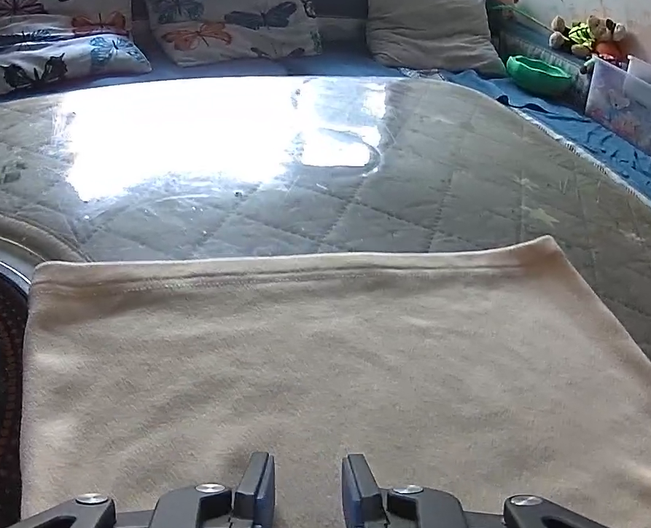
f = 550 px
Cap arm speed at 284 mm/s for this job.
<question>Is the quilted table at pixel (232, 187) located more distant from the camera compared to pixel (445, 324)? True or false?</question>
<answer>True</answer>
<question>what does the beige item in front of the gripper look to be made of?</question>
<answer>Soft woven or knit fabric</answer>
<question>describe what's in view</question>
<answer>A beige piece of fabric lies on a shiny, quilted-looking table in front of two dark gripper jaws, with cushions, a green bowl and soft toys in the background.</answer>
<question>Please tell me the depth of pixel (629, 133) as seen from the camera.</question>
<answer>173.7 cm</answer>
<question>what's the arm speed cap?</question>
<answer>The arm speed is capped at 284 mm/s.</answer>
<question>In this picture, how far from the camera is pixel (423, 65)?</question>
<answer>197.5 cm</answer>
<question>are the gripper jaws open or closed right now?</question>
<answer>The jaws are open, with a gap between them.</answer>
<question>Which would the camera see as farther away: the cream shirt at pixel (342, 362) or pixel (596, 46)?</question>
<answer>Pixel (596, 46)</answer>
